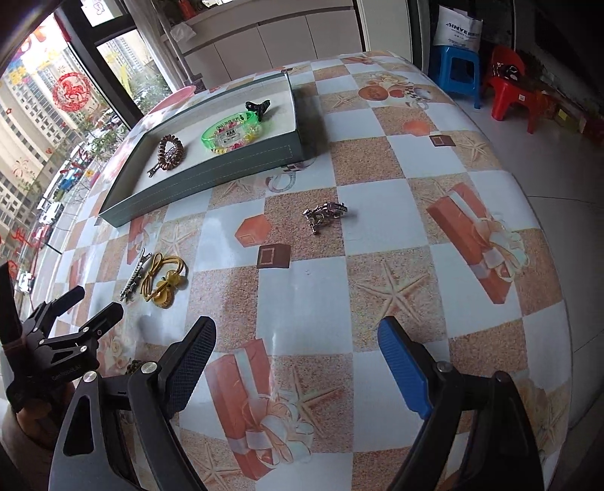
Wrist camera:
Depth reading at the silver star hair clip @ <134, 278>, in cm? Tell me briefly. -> Estimated at 20.0 cm.
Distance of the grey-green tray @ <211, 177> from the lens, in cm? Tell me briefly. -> The grey-green tray @ <211, 177> sits about 21.8 cm away.
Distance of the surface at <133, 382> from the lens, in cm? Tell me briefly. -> I'd estimate 5.9 cm.
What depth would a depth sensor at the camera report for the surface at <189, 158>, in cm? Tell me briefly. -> I'd estimate 27.0 cm.
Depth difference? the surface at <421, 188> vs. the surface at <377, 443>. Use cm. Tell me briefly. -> Just about 6.7 cm.
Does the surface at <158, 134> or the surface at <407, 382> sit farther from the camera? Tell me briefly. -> Farther: the surface at <158, 134>
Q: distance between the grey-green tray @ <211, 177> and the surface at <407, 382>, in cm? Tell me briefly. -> 23.5 cm or so.
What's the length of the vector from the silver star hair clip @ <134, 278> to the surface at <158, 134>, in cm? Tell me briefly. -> They're about 30.5 cm apart.
